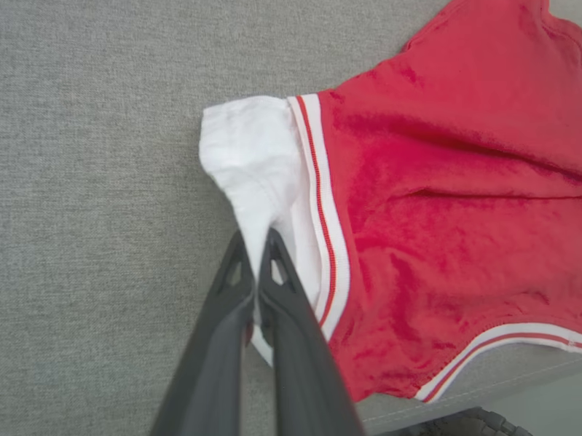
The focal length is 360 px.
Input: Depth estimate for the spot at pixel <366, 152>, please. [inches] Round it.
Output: Roughly 8 in
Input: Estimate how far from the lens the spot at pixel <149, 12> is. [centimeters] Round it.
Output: Roughly 18 cm
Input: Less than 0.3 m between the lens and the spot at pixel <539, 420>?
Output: No
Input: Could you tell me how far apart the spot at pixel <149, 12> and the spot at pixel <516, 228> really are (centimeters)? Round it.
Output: Roughly 26 cm
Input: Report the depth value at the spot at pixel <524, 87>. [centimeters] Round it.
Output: Roughly 30 cm
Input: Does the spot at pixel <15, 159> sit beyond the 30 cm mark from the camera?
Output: No
